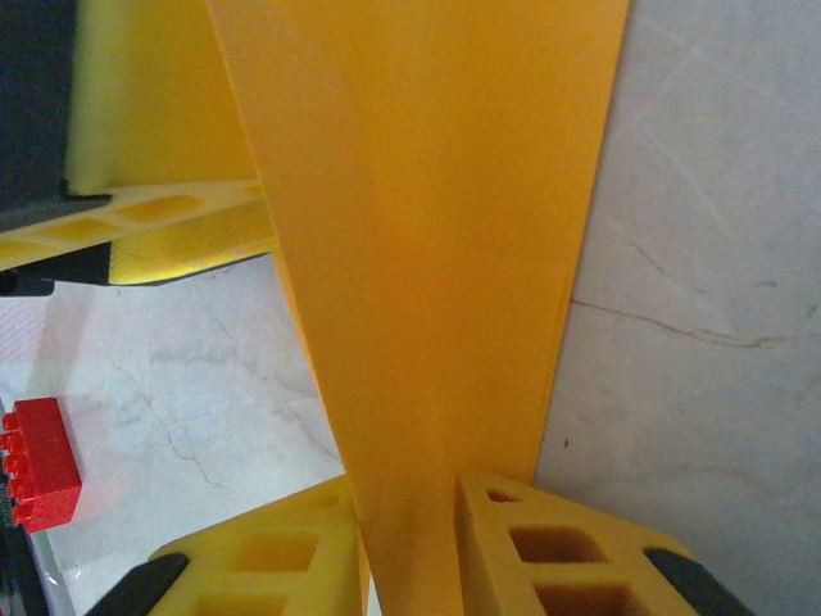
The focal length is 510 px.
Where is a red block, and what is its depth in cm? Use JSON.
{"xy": [46, 481], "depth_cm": 25.0}
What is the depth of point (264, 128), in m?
0.066
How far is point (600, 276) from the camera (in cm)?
8.2
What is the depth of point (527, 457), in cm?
8.8
